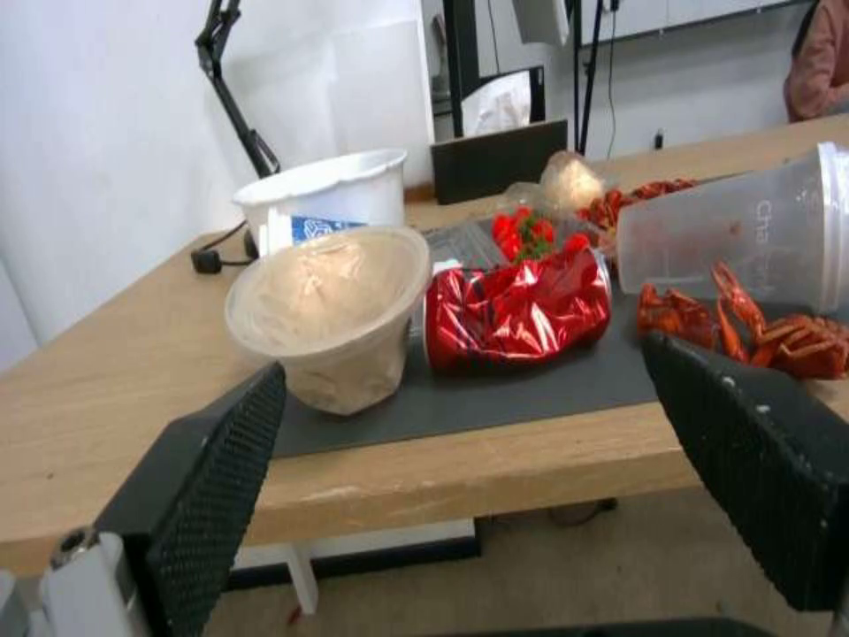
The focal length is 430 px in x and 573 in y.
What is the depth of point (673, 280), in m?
0.325
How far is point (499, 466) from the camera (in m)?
0.236
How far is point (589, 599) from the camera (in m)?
0.986
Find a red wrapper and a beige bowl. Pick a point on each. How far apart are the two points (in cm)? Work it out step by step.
Red wrapper: pixel (514, 315), depth ≈ 29.9 cm
Beige bowl: pixel (325, 306), depth ≈ 37.0 cm
Offset in the image plane ≈ 14.7 cm
Depth offset = 37.0 - 29.9 = 7.1 cm
Distance = √(offset in the image plane² + depth offset²) = √(14.7² + 7.1²) = 16.3 cm
